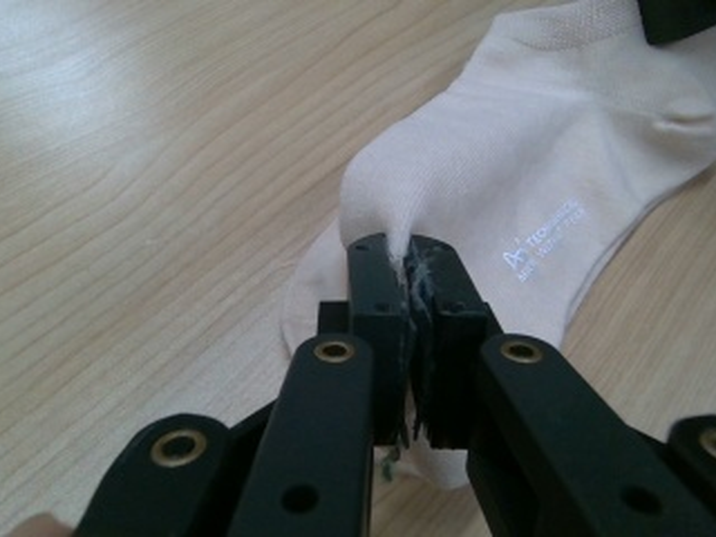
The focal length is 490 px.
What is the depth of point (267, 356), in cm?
13.8
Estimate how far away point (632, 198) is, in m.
0.171
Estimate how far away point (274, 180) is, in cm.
17.1
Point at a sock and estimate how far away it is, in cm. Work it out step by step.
Pixel: (580, 117)
Edges: (415, 113), (600, 269)
Span in pixels = sqrt((600 - 415)^2 + (269 - 113)^2) = 242 px
True span: about 8.0 cm
Distance from the camera = focal length * true span / span in pixels = 490 * 8.0 / 242 = 16.2 cm
